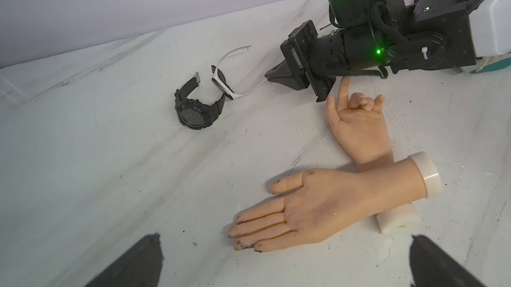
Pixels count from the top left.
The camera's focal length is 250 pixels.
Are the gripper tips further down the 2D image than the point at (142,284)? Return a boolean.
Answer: False.
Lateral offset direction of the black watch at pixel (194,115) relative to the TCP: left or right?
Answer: Left.
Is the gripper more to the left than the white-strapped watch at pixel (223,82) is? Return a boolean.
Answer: False
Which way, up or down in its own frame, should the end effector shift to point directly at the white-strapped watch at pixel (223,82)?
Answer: Down.
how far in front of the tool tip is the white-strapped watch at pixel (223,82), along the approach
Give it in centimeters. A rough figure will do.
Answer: 37cm.
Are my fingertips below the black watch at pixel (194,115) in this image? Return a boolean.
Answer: True.
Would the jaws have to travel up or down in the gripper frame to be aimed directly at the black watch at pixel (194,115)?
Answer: Down.
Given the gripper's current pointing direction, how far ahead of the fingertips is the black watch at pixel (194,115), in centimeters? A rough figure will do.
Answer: 28cm.
